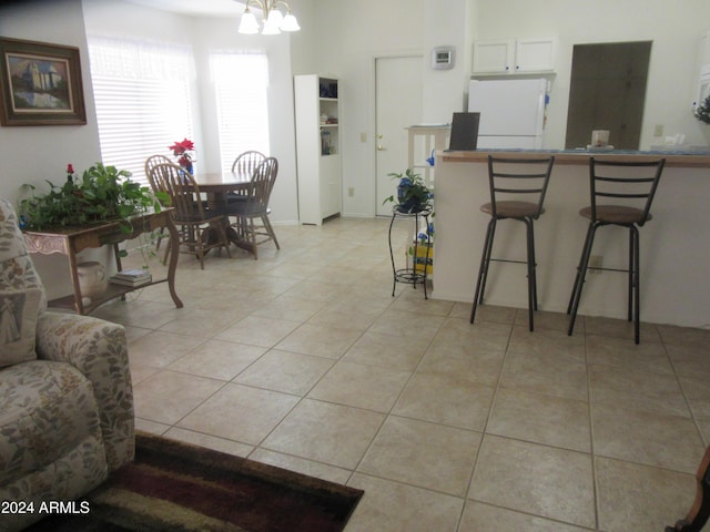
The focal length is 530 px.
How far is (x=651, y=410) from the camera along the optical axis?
235cm

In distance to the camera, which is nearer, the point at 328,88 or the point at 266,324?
the point at 266,324

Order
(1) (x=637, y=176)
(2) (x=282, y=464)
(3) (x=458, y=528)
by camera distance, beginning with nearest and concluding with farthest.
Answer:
1. (3) (x=458, y=528)
2. (2) (x=282, y=464)
3. (1) (x=637, y=176)

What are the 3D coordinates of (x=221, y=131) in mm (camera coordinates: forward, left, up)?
(6223, 1582, 1595)

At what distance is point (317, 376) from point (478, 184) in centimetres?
173

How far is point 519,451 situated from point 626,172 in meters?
1.96

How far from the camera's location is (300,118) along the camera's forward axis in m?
6.09

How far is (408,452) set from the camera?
2.08 metres

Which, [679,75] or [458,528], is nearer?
[458,528]

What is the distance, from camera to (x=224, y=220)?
5180 millimetres

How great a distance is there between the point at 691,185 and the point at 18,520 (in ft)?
11.7

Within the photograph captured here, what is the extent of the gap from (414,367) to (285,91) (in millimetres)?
4243

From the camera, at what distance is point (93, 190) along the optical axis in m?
3.17

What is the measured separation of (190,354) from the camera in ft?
9.80

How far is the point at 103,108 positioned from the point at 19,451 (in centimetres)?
419

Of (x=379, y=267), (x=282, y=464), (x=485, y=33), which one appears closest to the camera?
(x=282, y=464)

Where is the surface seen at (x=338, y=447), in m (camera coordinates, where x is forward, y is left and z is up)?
(2.11, 0.06, -0.73)

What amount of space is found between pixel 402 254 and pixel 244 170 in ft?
7.26

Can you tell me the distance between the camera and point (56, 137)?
341 cm

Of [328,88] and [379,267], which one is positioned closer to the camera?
[379,267]

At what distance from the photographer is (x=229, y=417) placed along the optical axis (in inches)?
92.0

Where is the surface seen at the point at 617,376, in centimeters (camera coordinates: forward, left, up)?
(266, -133, -56)

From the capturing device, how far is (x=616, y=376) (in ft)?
8.72
